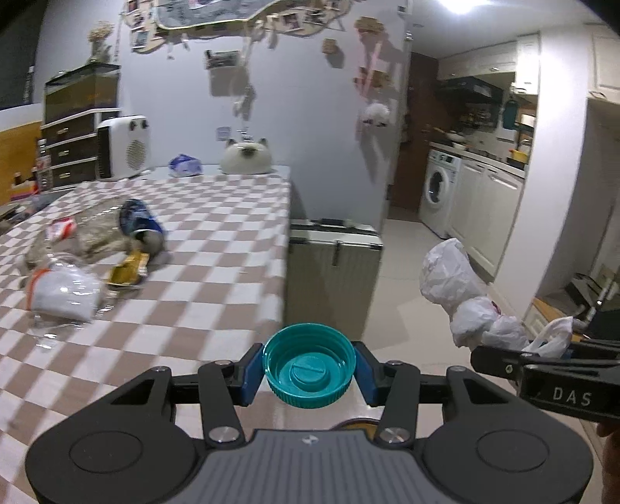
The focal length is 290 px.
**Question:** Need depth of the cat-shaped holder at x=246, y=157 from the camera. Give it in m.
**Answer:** 0.829 metres

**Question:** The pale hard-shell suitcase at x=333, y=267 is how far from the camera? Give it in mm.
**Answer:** 1028 millimetres

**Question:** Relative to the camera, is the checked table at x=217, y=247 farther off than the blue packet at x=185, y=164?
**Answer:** no

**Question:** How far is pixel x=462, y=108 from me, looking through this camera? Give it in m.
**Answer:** 2.525 metres

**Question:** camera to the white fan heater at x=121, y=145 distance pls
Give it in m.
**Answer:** 0.718 metres

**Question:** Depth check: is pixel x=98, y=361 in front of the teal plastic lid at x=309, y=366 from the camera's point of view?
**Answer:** no

